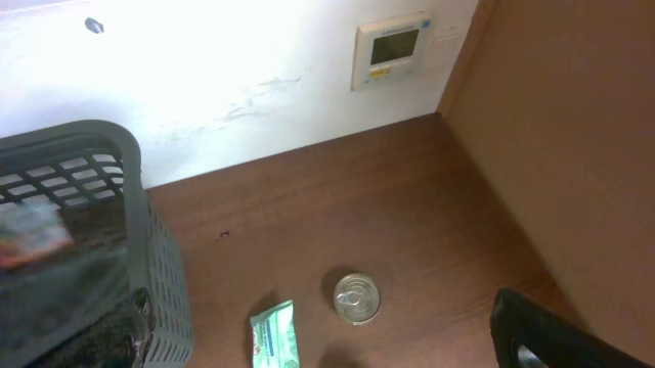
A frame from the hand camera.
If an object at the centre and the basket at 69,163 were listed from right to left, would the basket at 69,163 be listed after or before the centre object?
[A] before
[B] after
B
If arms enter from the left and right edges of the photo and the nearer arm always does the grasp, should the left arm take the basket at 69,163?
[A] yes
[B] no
A
